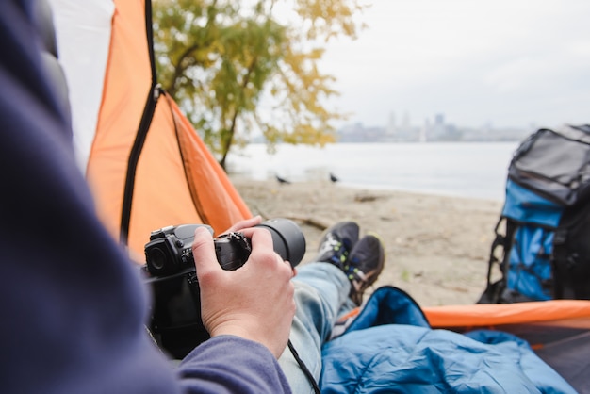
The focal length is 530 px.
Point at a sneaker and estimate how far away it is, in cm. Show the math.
Location: (364, 266)
Edges: (354, 303), (373, 235)
Apparent size = sqrt((373 - 354)^2 + (303 - 235)^2) = 71 px
True size: about 23.0 cm
Distance from the camera = focal length * true size / apparent size = 530 * 23.0 / 71 = 171.7 cm
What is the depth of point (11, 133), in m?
0.544
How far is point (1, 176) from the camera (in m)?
0.543
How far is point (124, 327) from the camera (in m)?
0.586
